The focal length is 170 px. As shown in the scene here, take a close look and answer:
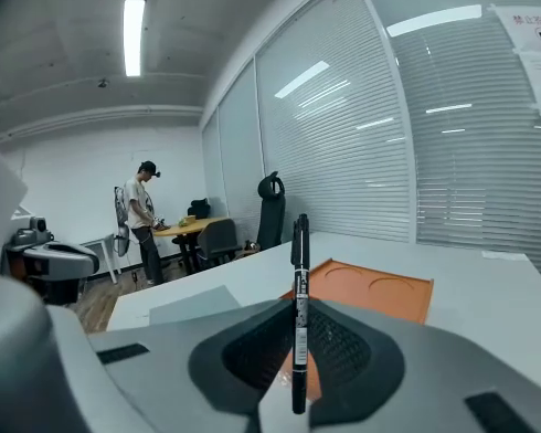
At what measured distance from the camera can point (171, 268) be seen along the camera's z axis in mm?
2695

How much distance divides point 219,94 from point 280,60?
1463 millimetres

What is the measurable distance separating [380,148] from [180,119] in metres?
3.733

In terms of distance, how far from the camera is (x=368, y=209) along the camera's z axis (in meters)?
0.718

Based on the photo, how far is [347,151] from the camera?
0.756 m

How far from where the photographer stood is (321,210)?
0.977 m

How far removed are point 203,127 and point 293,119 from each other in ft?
8.337

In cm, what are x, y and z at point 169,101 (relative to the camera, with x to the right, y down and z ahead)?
(-211.0, -227.1, 279.3)

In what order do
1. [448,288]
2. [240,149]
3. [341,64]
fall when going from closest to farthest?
[448,288] < [341,64] < [240,149]

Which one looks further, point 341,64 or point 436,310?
point 341,64

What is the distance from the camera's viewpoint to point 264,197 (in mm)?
1178

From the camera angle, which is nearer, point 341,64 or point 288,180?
point 341,64

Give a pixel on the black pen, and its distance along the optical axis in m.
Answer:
[300, 309], 0.104 m

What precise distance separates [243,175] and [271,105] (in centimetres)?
78.8

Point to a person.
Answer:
(145, 220)

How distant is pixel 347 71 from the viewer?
0.637m

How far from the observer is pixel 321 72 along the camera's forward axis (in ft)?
2.504

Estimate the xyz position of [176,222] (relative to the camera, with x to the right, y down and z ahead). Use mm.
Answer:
(-1882, 121, 3193)

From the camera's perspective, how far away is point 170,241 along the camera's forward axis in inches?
122.79

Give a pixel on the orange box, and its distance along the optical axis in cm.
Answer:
(369, 291), 26.0 cm
